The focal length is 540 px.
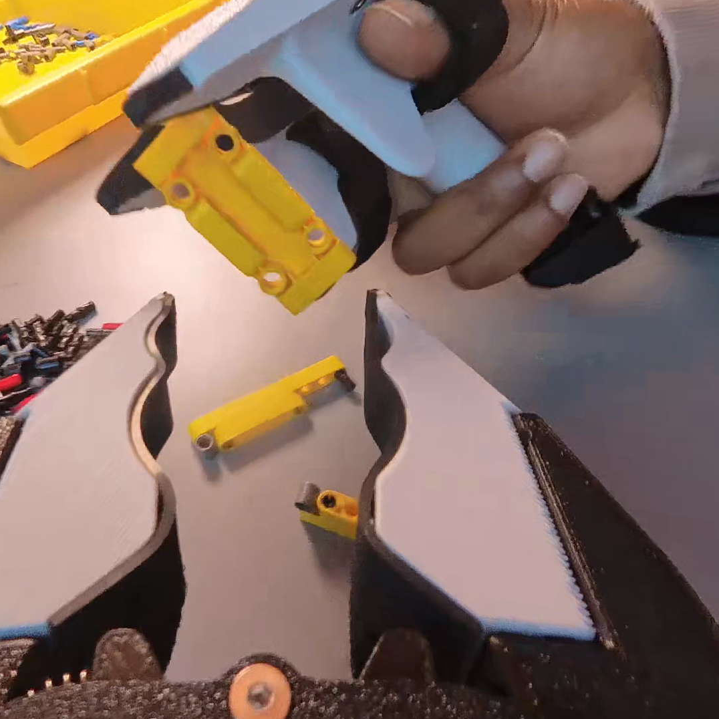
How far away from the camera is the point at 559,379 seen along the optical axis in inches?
9.51

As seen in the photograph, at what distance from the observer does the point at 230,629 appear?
16.9 cm

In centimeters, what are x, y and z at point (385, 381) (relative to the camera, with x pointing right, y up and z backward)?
(0.3, -0.4, -10.8)

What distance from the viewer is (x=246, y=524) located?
0.627 feet

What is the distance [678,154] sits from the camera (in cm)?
21.2

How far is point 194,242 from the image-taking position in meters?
0.293

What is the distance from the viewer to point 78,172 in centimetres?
33.6

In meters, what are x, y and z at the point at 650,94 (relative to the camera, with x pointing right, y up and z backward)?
(0.096, 0.091, -0.203)

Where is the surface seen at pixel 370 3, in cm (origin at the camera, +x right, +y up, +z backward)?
(0.1, 9.4, -14.3)

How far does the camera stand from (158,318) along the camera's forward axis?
116 mm

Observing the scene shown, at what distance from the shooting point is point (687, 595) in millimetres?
74

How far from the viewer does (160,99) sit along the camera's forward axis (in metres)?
0.104
